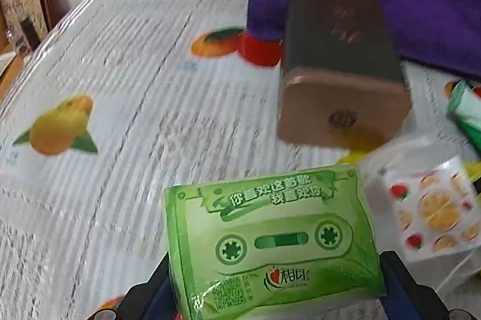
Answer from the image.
the green tissue pack located at x=260, y=251 z-depth:
92mm.
the green tissue pack located at x=260, y=251 measured width:
46mm.
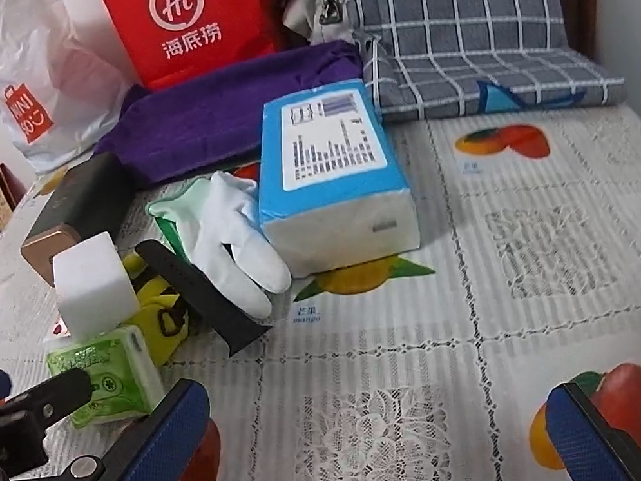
the purple towel located at x=203, y=120 z-depth:
442mm.
the blue tissue box located at x=335, y=199 measured width:
85mm.
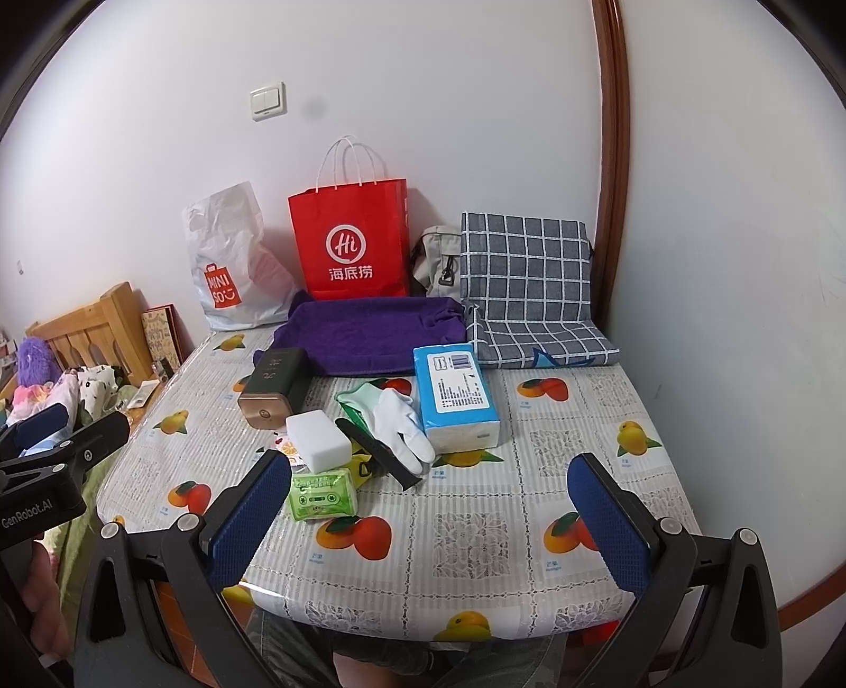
the grey checked cushion located at x=524, y=268 z-depth:
595mm.
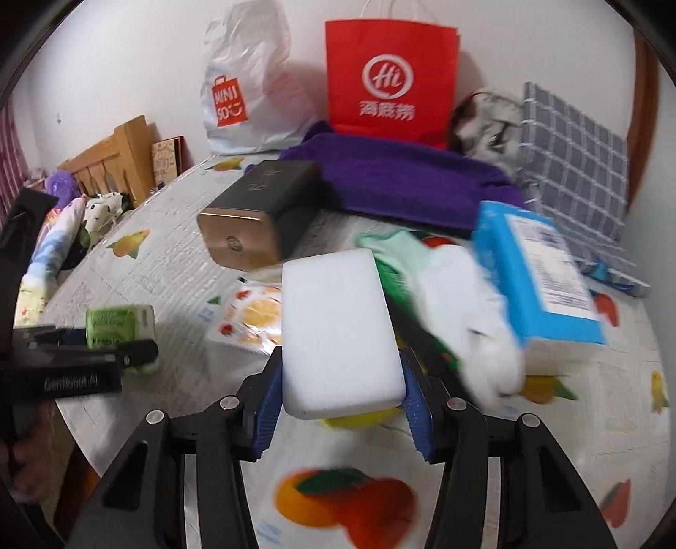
the blue tissue box located at x=519, y=246 z-depth:
174mm.
